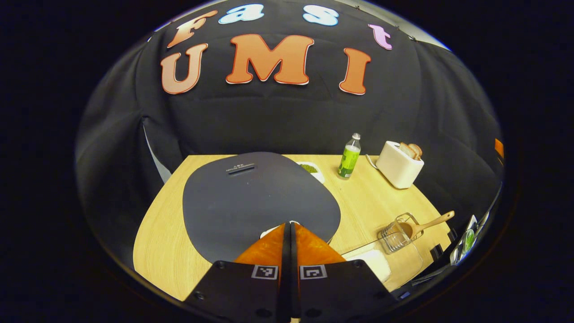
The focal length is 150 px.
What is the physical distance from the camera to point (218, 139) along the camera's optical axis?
70.3cm

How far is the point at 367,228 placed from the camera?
34.3 centimetres

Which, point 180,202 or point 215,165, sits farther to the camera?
point 180,202

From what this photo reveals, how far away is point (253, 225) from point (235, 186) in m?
0.081

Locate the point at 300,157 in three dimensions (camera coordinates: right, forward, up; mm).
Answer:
(69, 723, 38)

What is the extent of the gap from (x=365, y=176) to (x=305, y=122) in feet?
1.349

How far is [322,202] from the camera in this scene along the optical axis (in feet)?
0.652

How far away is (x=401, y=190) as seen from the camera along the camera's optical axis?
488mm

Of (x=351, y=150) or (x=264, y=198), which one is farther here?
(x=351, y=150)

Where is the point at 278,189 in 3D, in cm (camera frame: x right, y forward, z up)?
(-1.3, 21.5, -4.5)

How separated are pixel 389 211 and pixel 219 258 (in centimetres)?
53.4

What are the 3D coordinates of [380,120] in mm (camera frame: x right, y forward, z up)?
(552, 678, 290)

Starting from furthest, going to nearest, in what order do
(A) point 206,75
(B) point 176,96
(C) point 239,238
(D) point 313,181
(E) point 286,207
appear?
(B) point 176,96
(A) point 206,75
(D) point 313,181
(E) point 286,207
(C) point 239,238

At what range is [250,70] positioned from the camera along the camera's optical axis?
48.9 cm

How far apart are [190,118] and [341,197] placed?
84.4cm

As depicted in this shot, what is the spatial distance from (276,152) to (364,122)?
1.742 feet

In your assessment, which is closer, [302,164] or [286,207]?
[286,207]

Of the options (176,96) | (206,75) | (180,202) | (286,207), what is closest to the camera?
(286,207)

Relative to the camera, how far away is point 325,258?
0.252ft

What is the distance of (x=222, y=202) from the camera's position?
183mm

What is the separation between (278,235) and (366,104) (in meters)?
0.795

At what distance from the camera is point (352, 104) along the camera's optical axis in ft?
2.050

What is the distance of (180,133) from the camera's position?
27.36 inches
